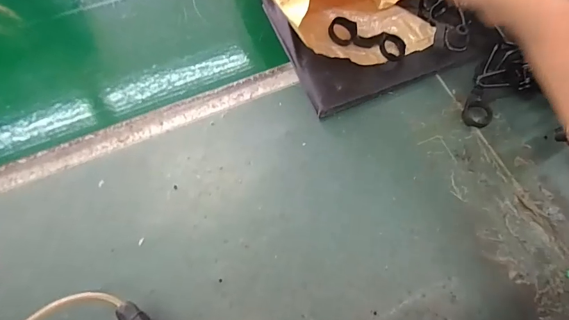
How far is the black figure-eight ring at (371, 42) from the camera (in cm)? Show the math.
Edges: (328, 27), (405, 54)
Actual size ≈ 12.4 cm
Size in pixels = sqrt((405 - 328)^2 + (54 - 27)^2) = 82 px
Focal length ≈ 370 px
Depth = focal length * actual size / size in pixels = 370 * 12.4 / 82 = 56.0 cm
